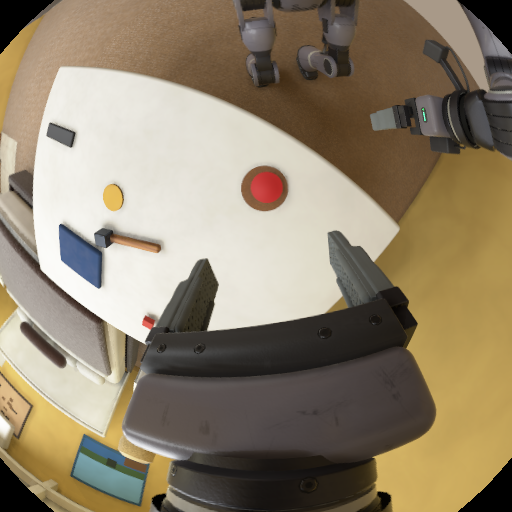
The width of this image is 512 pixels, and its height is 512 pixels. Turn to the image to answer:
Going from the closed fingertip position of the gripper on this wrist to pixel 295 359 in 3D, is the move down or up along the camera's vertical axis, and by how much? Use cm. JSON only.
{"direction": "down", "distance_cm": 2.7}

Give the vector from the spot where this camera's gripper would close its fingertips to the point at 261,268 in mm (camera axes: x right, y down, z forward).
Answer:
(6, 35, 444)

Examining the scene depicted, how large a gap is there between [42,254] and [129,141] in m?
0.916

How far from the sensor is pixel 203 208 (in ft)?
1.677

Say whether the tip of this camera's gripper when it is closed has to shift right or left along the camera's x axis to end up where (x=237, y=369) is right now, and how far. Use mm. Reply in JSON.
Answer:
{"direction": "left", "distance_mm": 16}

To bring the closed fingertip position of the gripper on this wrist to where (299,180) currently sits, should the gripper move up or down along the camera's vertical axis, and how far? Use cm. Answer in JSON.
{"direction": "up", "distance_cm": 19.5}

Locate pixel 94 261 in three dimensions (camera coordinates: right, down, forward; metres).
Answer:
(-0.631, 0.021, 0.585)

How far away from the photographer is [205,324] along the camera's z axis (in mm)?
120

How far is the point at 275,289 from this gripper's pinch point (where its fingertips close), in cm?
49.6

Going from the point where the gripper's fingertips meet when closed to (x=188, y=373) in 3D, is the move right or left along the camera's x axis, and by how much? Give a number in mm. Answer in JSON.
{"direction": "left", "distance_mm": 33}

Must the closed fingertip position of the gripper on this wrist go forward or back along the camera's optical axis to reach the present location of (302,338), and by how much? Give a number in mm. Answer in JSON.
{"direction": "back", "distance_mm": 96}

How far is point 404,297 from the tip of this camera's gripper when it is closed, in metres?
0.103

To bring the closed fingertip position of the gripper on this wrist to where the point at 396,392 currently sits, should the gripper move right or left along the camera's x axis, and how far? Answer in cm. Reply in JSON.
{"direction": "right", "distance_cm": 2.4}

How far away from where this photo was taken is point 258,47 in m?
0.390

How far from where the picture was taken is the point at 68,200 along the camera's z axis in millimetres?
490

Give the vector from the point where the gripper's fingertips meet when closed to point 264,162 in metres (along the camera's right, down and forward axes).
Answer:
(0.010, -0.234, 0.294)

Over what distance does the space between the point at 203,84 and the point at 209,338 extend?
4.437 ft

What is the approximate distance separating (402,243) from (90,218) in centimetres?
172.5

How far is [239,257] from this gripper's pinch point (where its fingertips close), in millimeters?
432

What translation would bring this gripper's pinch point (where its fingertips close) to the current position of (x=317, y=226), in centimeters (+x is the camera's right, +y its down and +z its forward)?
(16.0, -8.5, 37.0)
